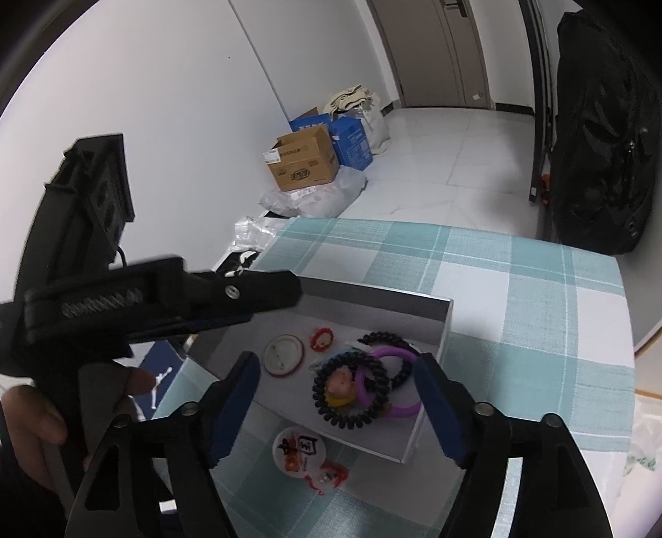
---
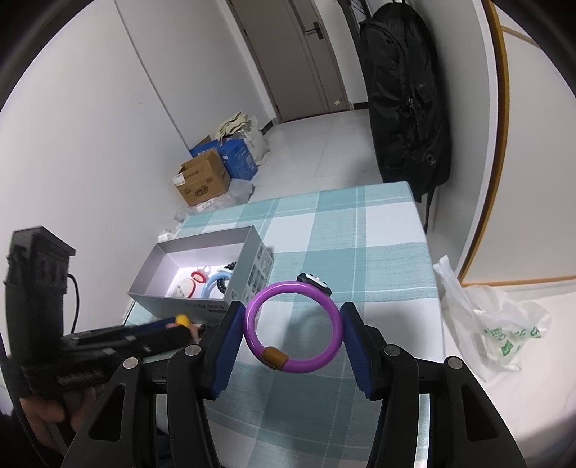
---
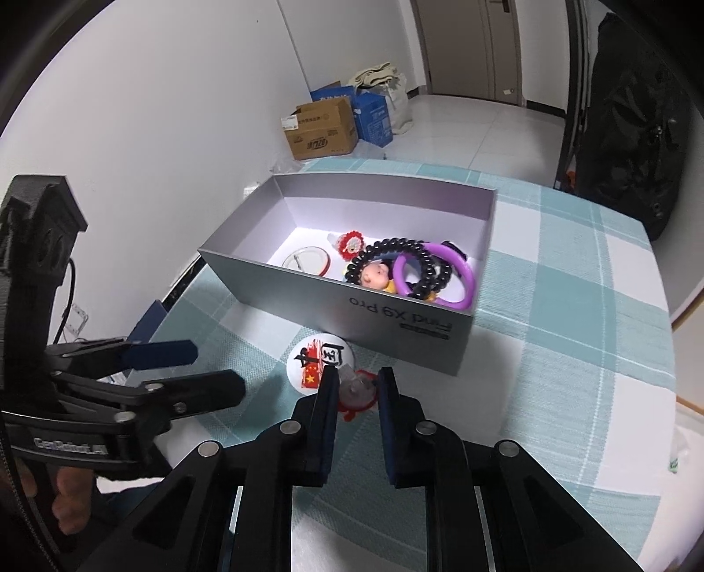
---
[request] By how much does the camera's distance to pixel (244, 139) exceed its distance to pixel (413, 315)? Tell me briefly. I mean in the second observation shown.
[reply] About 1.183 m.
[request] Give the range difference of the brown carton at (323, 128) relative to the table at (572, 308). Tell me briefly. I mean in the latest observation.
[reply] The gap is 0.752 m.
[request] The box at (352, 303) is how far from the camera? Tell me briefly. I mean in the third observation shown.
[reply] I'd estimate 0.126 m.
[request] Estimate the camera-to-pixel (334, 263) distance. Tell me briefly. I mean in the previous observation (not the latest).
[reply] I'd say 0.245 m.
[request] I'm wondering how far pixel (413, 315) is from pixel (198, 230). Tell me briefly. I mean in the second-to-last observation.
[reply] Around 0.379 m.
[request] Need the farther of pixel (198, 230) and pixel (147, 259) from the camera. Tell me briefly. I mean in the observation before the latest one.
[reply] That would be pixel (198, 230).
